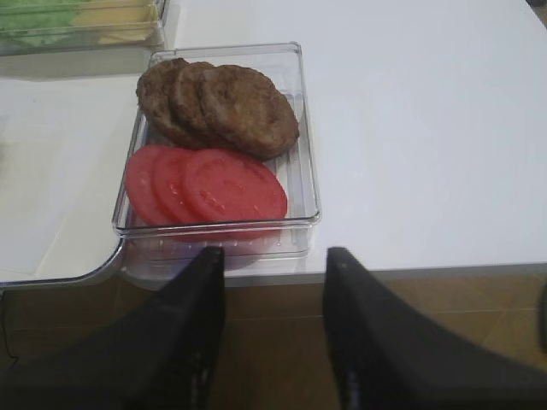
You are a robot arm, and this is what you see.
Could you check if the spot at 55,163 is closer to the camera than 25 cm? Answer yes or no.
no
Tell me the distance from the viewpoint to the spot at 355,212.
32.4 cm
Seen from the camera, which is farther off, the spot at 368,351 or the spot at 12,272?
the spot at 12,272
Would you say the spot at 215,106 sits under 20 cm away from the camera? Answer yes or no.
no
